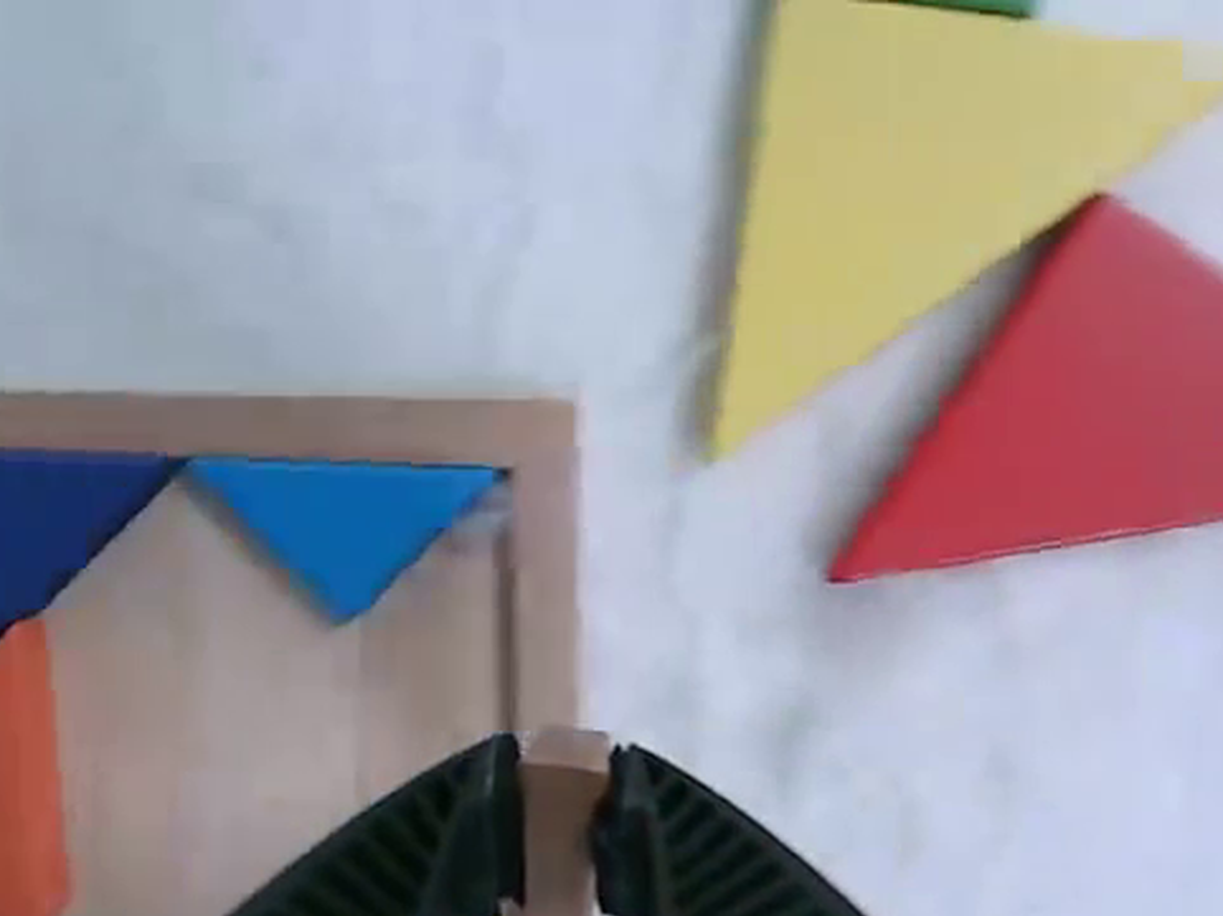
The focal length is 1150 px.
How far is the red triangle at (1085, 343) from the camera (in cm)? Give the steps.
True size ~ 4.6 cm
Edge pixels: (1066, 228), (1117, 536)
Apparent size = sqrt((1117 - 1066)**2 + (536 - 228)**2) = 312 px
Depth = focal length * true size / apparent size = 1150 * 4.6 / 312 = 17.0 cm
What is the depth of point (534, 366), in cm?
18.4
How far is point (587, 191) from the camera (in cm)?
18.0
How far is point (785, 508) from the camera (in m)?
0.18
